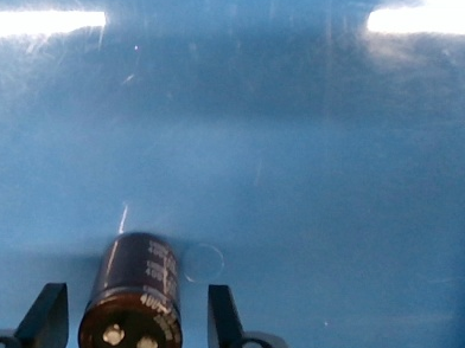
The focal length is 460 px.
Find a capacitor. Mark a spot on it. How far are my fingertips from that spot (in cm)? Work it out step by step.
Where the fingertips would meet: pixel (136, 326), depth ≈ 16.4 cm
Capacitor: pixel (135, 304), depth ≈ 12.9 cm
Forward = object depth − fingertip depth = 12.9 − 16.4 = -3.5 cm
Right of the fingertips ≈ 0.2 cm
Down from the fingertips ≈ -2.0 cm
Distance = √(forward² + right² + down²) = √((-3.5)² + 0.2² + (-2.0)²) = 4.0 cm
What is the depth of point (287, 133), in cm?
16.6
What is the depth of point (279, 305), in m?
0.18
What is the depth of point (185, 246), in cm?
17.5
